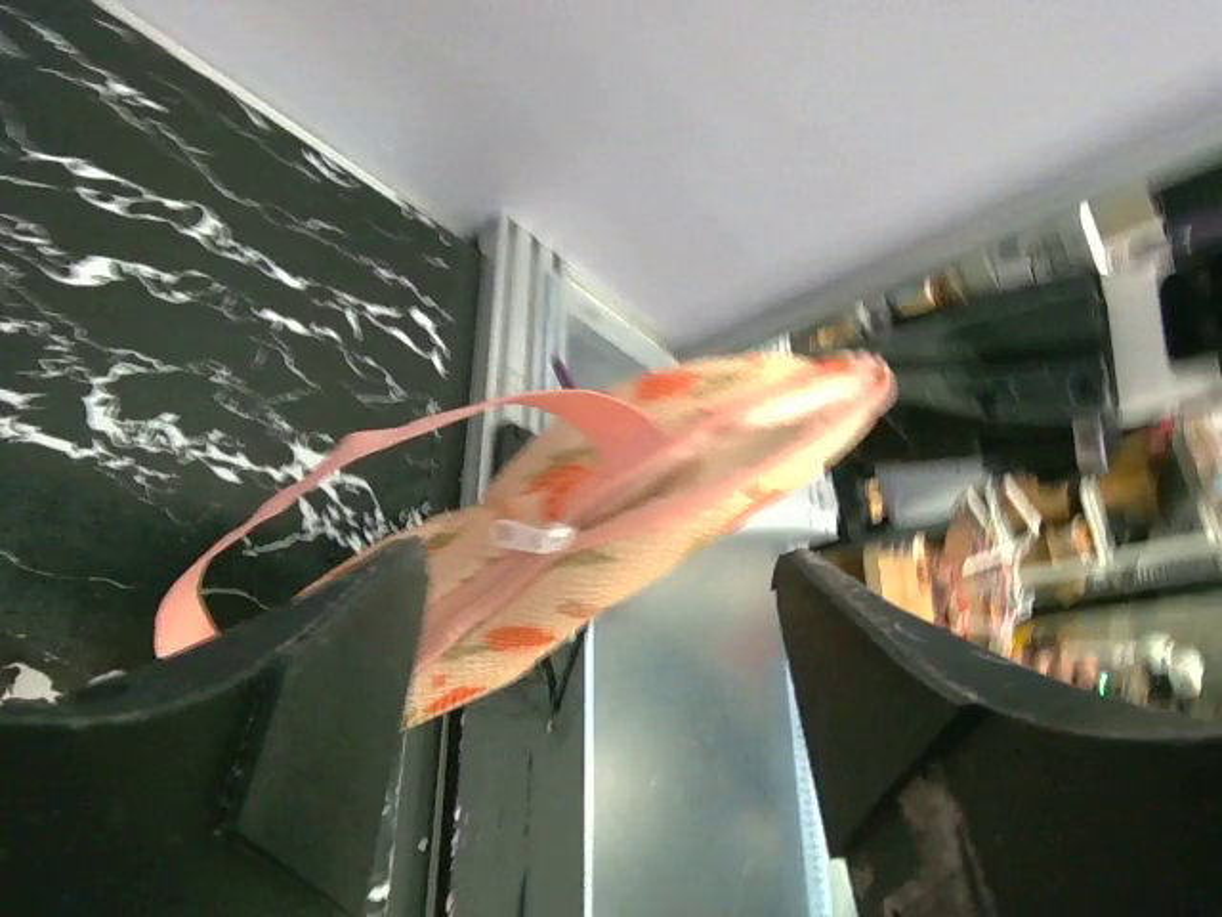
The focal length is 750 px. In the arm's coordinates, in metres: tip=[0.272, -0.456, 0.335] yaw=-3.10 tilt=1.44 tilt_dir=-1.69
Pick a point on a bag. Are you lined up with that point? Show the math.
Bag: pixel (652, 469)
Going straight down, the gripper lands at: (53, 721)
Error right in the picture ≈ 0.040 m
Error up in the picture ≈ 0.044 m
Picture right, in the arm's axes = (cos(yaw), sin(yaw)) = (cos(-3.10), sin(-3.10)) = (-0.999, -0.042)
Picture up, in the arm's axes = (-sin(yaw), cos(yaw)) = (0.042, -0.999)
Move = error right × picture right + error up × picture up = 0.040 × (-0.999, -0.042) + 0.044 × (0.042, -0.999) = (-0.038, -0.046) m
Goal = tip + move = (0.272, -0.456) + (-0.038, -0.046) = (0.234, -0.502) m
Distance to move = √((-0.038)² + (-0.046)²) = 0.060 m
Lined up (within 0.02 m)? 0.060 ≥ 0.02, so no
